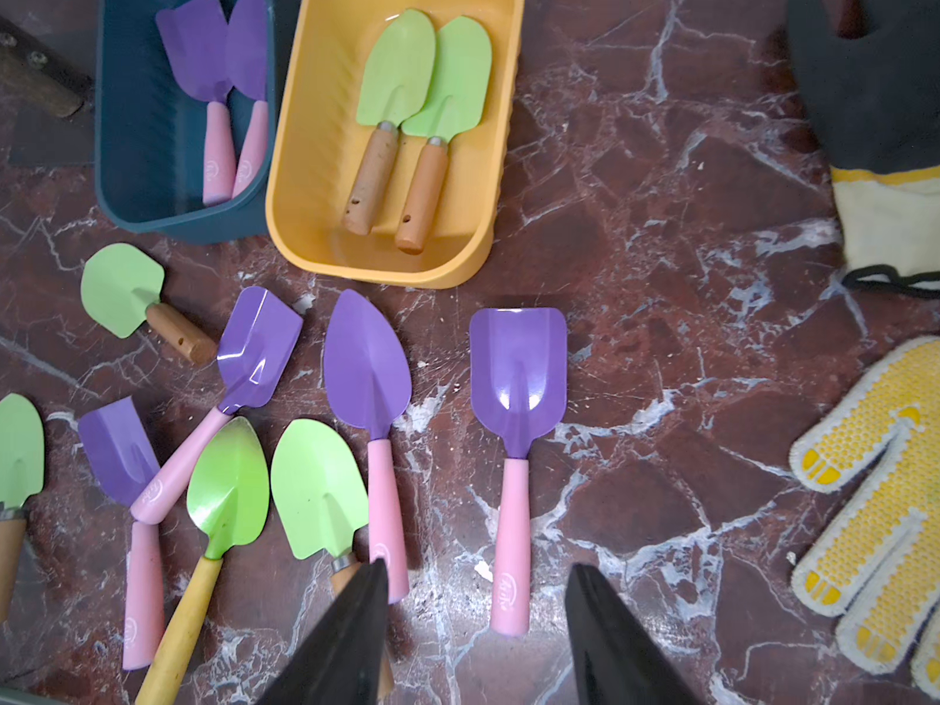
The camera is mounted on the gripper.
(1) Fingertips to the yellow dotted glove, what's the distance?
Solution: Around 306 mm.
